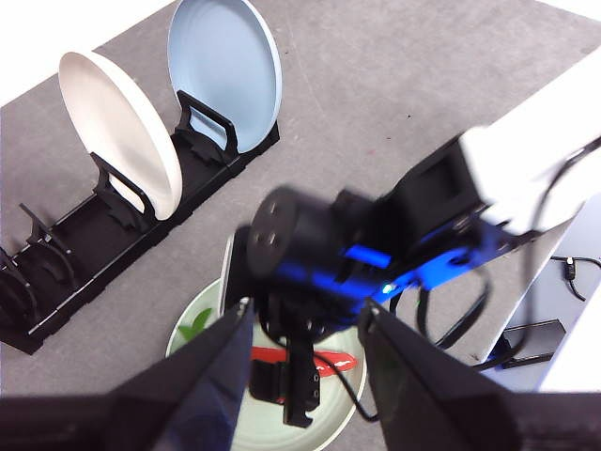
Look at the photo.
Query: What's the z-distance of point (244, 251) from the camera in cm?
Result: 26.7
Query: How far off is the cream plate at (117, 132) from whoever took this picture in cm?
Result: 52.5
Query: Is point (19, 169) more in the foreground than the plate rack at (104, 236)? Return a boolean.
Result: false
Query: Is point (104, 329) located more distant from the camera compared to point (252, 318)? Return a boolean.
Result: true
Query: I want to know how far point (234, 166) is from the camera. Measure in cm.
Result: 57.5
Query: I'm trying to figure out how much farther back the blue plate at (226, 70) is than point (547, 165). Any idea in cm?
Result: 33.5
